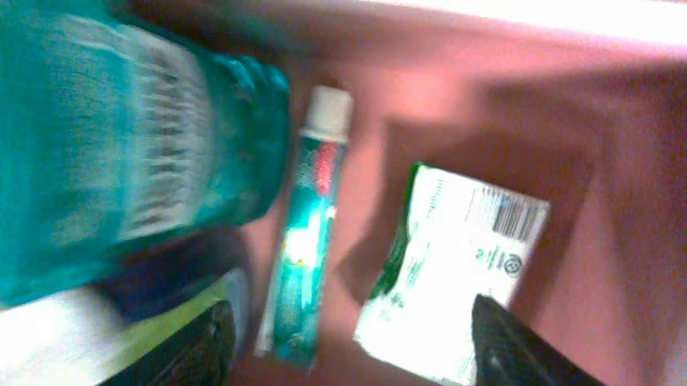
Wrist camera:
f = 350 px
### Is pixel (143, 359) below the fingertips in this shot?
Yes.

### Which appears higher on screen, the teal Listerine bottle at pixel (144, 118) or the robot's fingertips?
The teal Listerine bottle at pixel (144, 118).

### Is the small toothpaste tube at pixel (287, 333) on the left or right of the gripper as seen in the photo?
Left.

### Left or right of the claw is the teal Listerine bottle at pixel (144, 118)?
Left.

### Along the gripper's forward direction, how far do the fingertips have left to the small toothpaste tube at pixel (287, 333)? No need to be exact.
7 centimeters.

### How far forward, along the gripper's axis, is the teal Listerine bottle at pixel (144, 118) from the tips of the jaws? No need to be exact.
2 centimeters.

